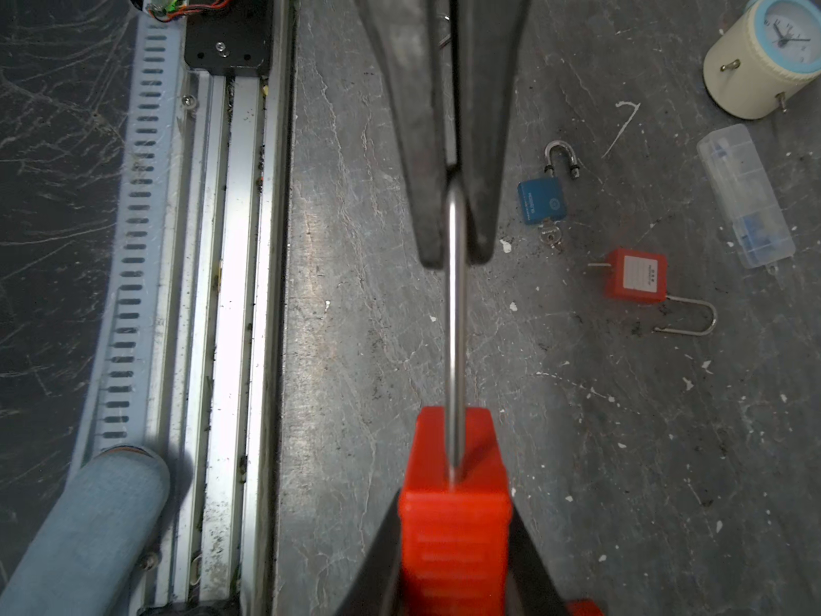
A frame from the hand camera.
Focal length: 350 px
Direction check: does moving the clock to the blue padlock mean going left or right in the image?
=> left
Which vertical direction in the frame moves the gripper away from the blue padlock?
=> down
fingertips short of the clock after moving the gripper 14 cm forward?
=> Yes.
